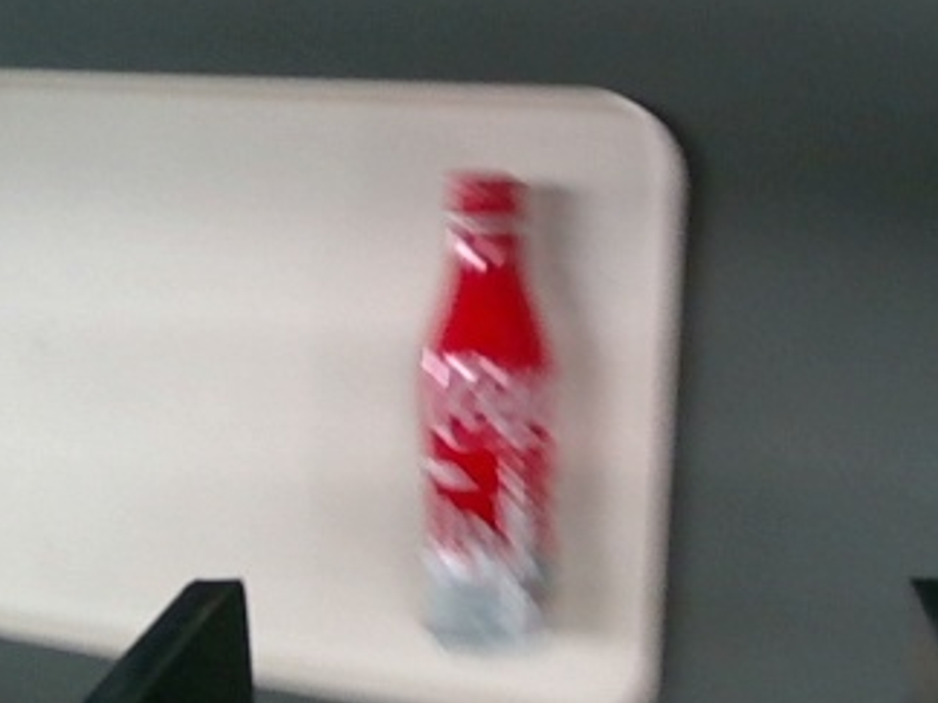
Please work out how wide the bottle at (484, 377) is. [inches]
1.9 inches.

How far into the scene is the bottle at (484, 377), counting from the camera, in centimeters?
43.7 centimeters.

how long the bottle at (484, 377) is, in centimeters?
19.4 centimeters.

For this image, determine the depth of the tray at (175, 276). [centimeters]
51.1 centimeters.

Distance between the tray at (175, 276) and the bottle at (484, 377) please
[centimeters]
17.4 centimeters.

